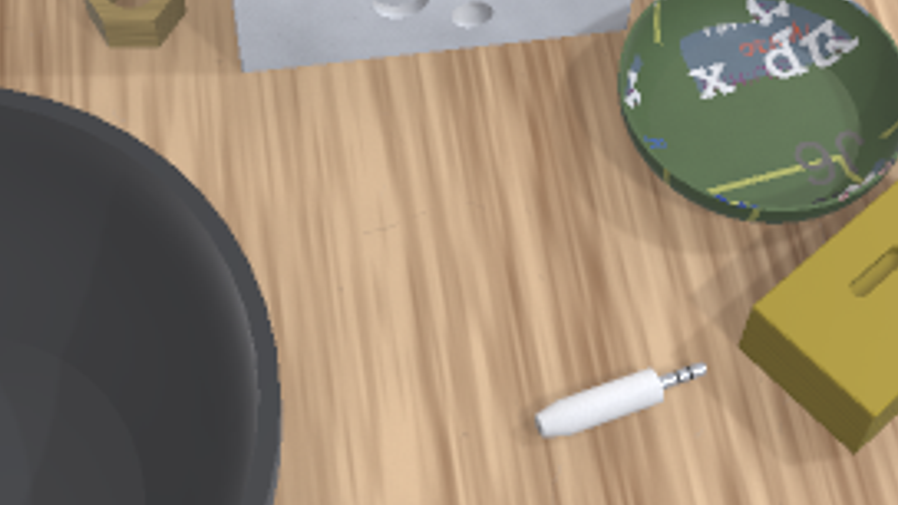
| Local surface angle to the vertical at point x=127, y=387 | 53 deg |
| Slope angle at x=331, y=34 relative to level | 90 deg |
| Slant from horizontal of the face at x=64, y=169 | 79 deg |
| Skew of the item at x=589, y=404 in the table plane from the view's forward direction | 66 deg |
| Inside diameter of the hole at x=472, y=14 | 0.5 inches |
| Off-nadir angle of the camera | 29 deg |
